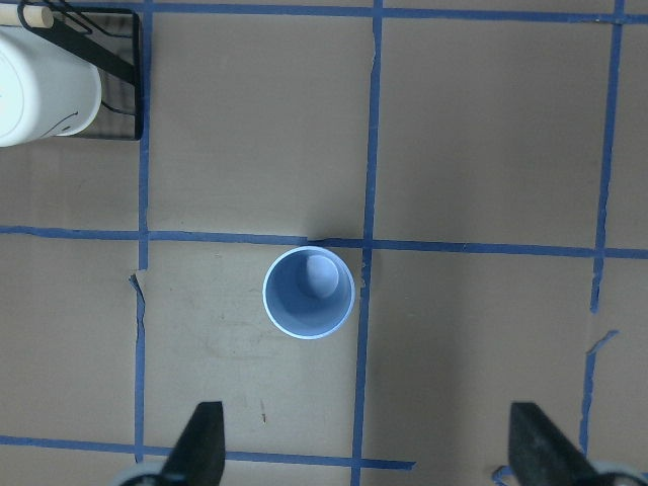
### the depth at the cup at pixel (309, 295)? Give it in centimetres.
about 50.2 centimetres

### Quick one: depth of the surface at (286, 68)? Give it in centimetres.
about 49.1 centimetres

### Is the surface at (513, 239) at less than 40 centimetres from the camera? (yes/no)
no

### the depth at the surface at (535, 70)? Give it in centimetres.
about 48.2 centimetres

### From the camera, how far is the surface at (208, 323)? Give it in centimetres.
about 51.0 centimetres

